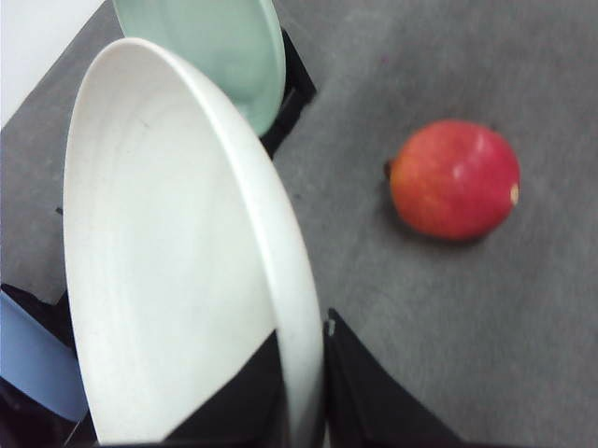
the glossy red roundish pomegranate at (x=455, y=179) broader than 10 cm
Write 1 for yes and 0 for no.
0
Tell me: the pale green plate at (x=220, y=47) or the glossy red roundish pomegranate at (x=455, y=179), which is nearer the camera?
The glossy red roundish pomegranate is closer.
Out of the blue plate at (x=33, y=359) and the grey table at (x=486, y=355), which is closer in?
That would be the grey table.
